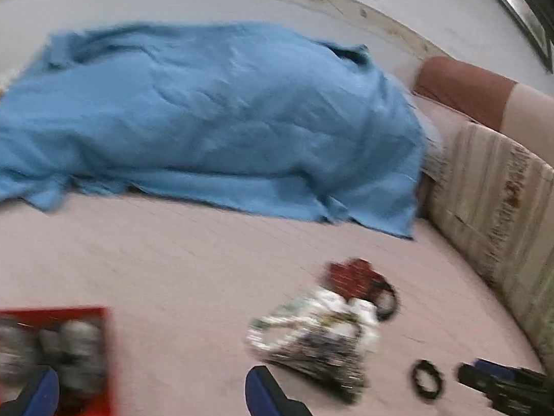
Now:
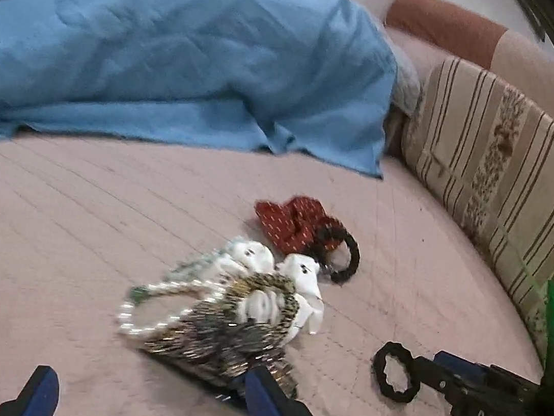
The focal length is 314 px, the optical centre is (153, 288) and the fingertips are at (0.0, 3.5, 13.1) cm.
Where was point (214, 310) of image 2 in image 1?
[317, 331]
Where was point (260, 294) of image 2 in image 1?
[337, 324]
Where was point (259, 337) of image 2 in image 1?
[347, 345]
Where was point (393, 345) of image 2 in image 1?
[423, 362]
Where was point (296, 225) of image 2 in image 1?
[354, 280]
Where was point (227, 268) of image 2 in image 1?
[314, 308]
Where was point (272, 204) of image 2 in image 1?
[336, 264]
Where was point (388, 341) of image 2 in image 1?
[420, 359]
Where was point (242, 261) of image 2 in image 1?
[322, 303]
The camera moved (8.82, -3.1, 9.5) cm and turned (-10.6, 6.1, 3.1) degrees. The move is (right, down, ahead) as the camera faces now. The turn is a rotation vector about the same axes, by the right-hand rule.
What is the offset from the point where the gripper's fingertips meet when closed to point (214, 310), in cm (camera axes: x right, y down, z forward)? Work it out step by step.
In image 1: (317, 331)
Lens distortion: too large to triangulate
Depth by eye ≈ 18.2 cm
Right of the camera = (x − centre x) × depth / focal length = (214 − 153) × 18.2 / 314 = 3.5 cm
Down from the camera = (y − centre y) × depth / focal length = (310 − 288) × 18.2 / 314 = 1.3 cm
Offset = (right, down, depth) − fingertips = (3.5, 1.3, 18.2) − (0.0, 3.5, 13.1) = (3.5, -2.2, 5.1) cm
Is that point where the fingertips would close? no
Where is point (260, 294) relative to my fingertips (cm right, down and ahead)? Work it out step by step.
In image 1: (337, 324)
Lens distortion: too large to triangulate
Depth by eye ≈ 21.1 cm
Right of the camera ≈ 7.5 cm
Down from the camera ≈ 0.5 cm
Offset = (right, down, depth) − fingertips = (7.5, 0.5, 21.1) − (0.0, 3.5, 13.1) = (7.5, -3.0, 8.0) cm
Is that point where the fingertips would close? no
